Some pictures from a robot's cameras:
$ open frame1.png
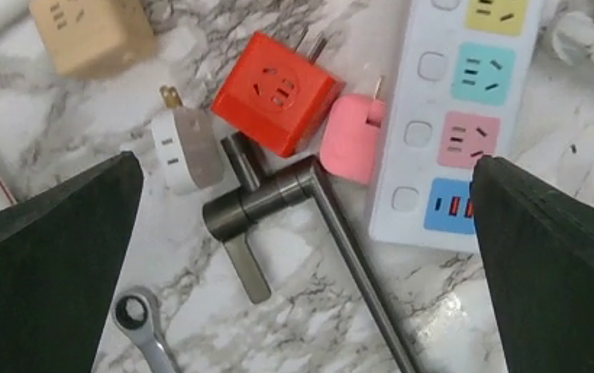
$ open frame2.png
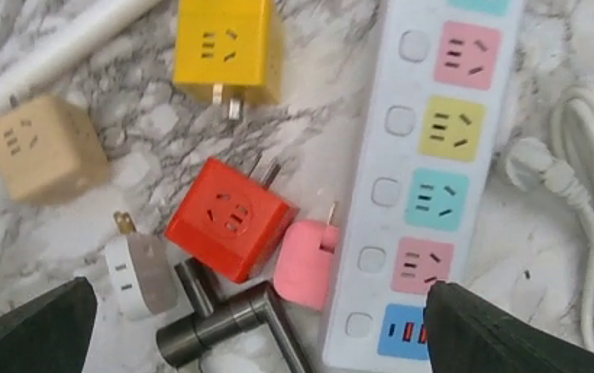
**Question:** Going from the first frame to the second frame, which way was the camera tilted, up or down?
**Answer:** up

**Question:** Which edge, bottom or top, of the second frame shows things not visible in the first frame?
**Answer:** top

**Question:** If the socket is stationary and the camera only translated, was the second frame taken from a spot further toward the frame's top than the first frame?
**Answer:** yes

